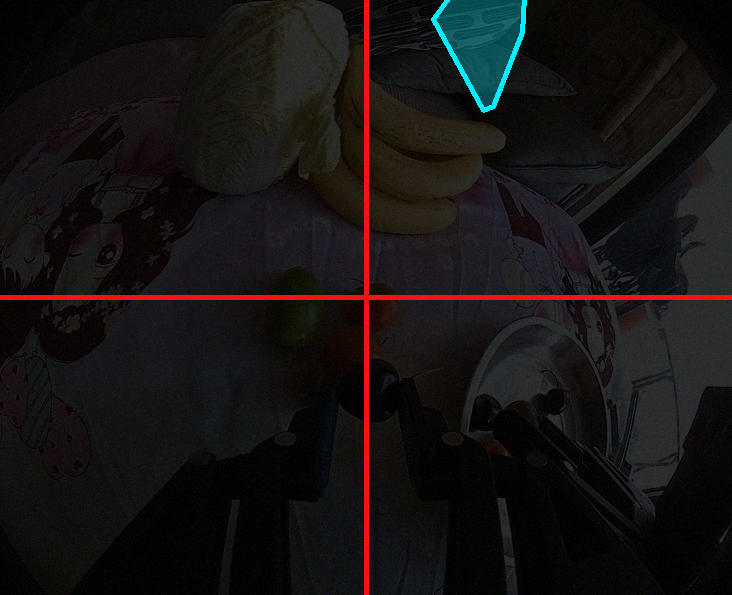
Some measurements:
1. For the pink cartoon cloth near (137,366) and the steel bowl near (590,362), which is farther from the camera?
steel bowl
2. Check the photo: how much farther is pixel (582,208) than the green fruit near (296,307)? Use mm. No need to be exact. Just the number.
374
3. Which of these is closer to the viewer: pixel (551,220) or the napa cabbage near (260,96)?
napa cabbage near (260,96)
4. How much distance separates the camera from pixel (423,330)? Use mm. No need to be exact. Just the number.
215
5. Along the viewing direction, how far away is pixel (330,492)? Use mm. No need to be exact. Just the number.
148
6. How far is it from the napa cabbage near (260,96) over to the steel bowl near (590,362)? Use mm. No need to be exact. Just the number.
376
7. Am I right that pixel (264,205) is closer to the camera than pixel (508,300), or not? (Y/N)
Y
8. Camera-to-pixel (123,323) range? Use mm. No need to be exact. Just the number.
140
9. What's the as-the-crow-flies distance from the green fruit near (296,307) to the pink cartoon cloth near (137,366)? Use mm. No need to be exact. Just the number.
117
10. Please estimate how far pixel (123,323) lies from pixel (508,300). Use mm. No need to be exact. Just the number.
331
